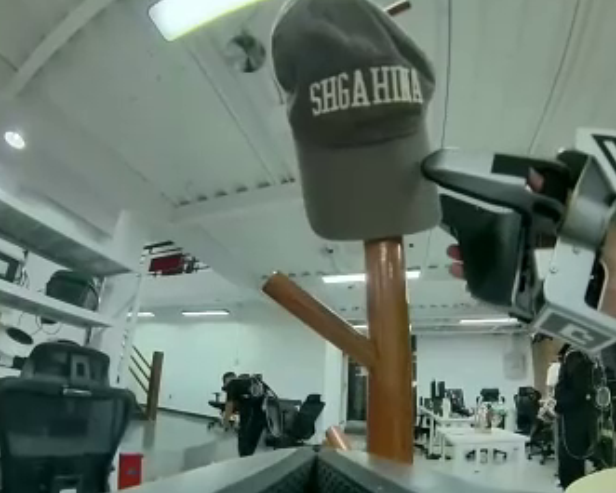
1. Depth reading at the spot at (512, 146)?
1.91 metres
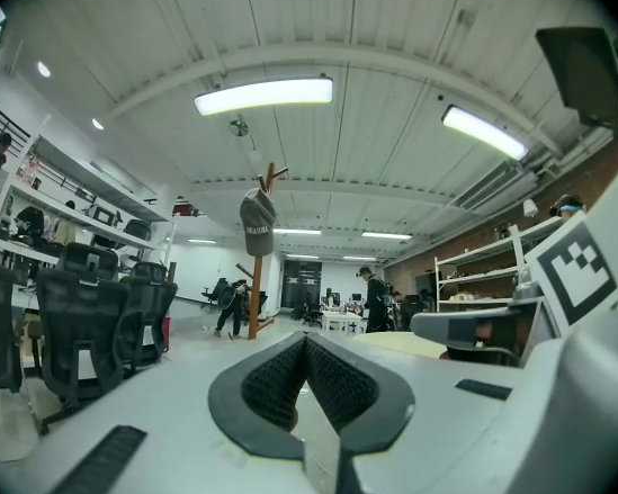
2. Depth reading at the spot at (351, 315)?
2.73 metres
